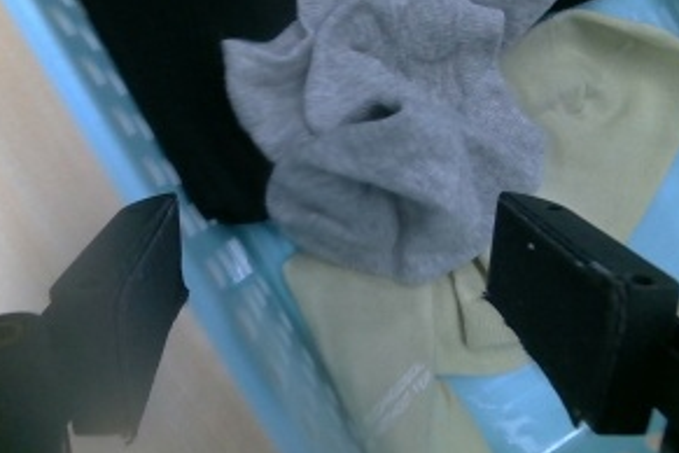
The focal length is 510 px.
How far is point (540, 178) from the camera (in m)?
0.178
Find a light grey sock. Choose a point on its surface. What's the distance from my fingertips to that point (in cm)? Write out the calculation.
Where the fingertips would meet: pixel (330, 225), depth ≈ 11.2 cm
Light grey sock: pixel (407, 1), depth ≈ 17.4 cm
Ahead = object depth - fingertip depth = 17.4 - 11.2 = 6.2 cm
Right of the fingertips ≈ 3.1 cm
Down from the fingertips ≈ -7.3 cm
Total distance = sqrt(ahead^2 + right^2 + down^2) = sqrt(6.2^2 + 3.1^2 + (-7.3)^2) = 10.1 cm
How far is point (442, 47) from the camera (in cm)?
17.8
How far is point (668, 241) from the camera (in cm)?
19.5
